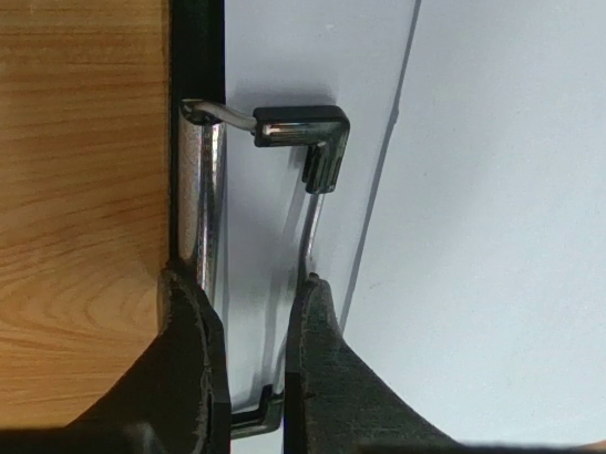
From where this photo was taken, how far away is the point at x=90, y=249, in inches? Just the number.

5.6

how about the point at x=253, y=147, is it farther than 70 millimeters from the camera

yes

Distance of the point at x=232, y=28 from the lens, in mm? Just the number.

115

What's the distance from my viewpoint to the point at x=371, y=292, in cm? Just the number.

17.1

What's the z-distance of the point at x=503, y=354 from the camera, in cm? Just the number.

20.7

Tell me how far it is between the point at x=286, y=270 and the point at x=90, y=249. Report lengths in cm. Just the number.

4.1

